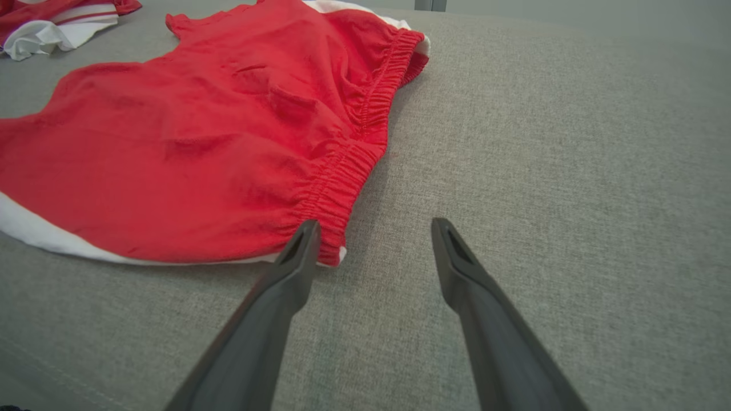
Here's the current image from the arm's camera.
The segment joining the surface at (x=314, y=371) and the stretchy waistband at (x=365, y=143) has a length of 11.0 centimeters.
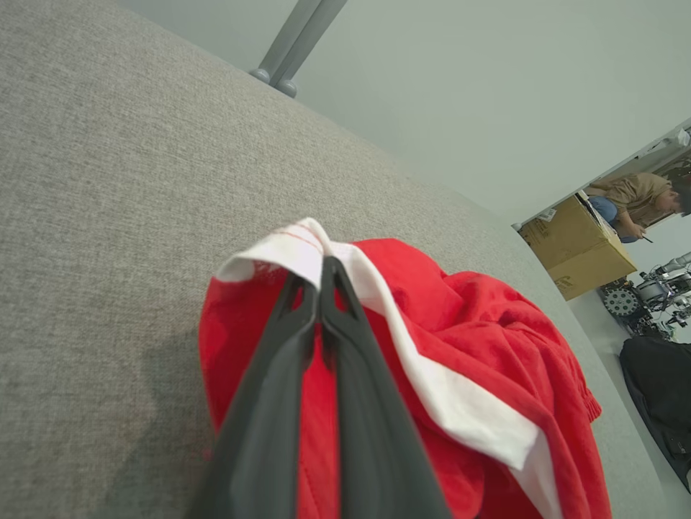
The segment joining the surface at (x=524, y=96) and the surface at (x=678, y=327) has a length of 245.2 centimeters.
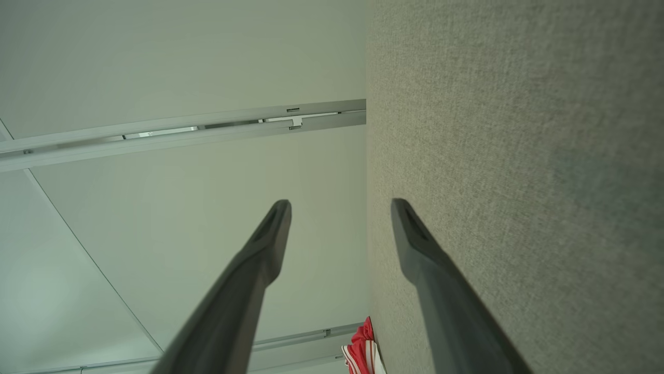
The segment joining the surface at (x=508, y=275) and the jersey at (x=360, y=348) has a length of 46.0 centimeters.
